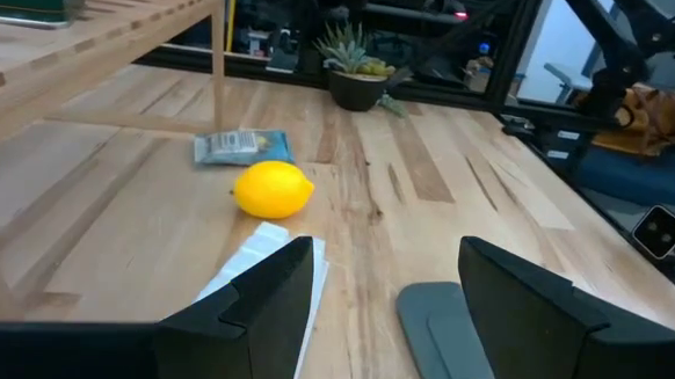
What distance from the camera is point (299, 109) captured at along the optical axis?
639 mm

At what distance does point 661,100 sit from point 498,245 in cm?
141.4

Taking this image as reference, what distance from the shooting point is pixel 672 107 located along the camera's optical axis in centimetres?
133.2

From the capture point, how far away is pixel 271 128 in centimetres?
55.7

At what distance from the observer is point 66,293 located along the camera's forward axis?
10.67 inches

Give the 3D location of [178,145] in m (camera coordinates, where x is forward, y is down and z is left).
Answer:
(0.471, -0.055, 0.199)

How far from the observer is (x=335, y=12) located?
0.65 meters

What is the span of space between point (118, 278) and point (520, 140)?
2.162 ft

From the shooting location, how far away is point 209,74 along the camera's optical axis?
724 millimetres

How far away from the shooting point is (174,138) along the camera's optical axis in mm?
484

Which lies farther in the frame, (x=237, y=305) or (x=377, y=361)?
(x=377, y=361)

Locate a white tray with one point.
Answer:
(258, 253)

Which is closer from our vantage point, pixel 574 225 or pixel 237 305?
pixel 237 305

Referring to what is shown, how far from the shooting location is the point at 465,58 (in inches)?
29.53

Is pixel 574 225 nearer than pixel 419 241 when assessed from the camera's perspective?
No

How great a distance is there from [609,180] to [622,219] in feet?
3.47

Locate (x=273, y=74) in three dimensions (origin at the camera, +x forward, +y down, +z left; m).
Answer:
(0.740, -0.226, 0.127)

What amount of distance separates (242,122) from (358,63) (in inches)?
8.69
